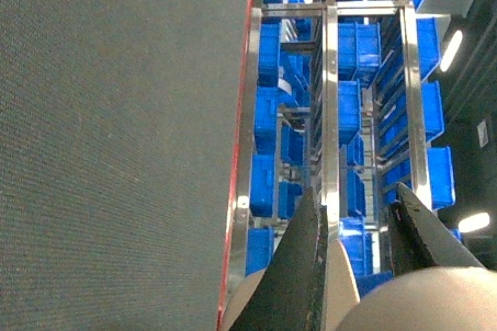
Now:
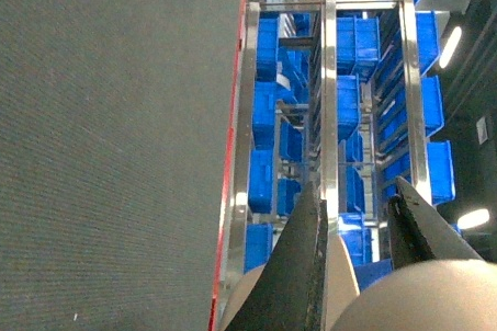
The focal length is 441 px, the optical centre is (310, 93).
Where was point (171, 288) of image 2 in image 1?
[176, 294]
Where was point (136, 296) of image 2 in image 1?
[145, 302]
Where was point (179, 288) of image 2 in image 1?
[183, 294]
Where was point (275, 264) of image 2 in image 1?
on the gripper
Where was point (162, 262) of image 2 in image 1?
[169, 269]
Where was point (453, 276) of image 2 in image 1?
on the gripper
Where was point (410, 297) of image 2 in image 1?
on the gripper
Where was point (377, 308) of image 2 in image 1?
on the gripper
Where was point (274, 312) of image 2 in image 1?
on the gripper
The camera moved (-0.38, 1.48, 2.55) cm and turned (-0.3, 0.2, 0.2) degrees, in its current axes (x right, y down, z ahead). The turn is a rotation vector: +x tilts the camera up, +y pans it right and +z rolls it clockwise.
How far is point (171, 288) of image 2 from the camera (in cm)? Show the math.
In image 1: (176, 294)
Lens distortion: small
With the camera's turn undone = (176, 294) rotated by (0.3, -0.2, -0.2) degrees = (175, 292)
Disparity in x = 175 - 171 = 4 px, too small to triangulate
Depth by eye ~ 39.3 cm
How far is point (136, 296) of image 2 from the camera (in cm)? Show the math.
In image 1: (145, 302)
Lens distortion: small
With the camera's turn undone = (145, 302) rotated by (0.3, -0.2, -0.2) degrees = (144, 300)
Disparity in x = 144 - 136 = 8 px, too small to triangulate
Depth by eye ~ 32.7 cm
